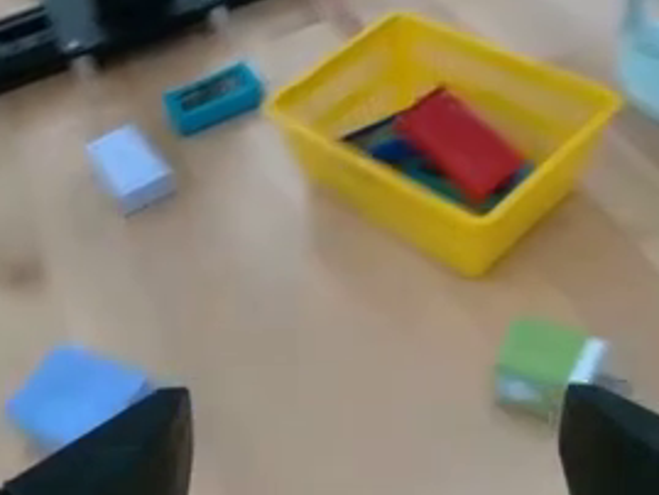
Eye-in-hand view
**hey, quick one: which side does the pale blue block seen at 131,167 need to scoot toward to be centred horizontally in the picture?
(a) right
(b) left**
(a) right

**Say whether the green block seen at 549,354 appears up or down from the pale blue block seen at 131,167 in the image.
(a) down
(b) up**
(a) down

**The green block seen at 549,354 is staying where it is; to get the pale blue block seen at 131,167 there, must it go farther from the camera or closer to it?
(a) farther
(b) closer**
(b) closer

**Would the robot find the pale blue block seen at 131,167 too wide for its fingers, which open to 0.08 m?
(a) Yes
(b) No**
(b) No

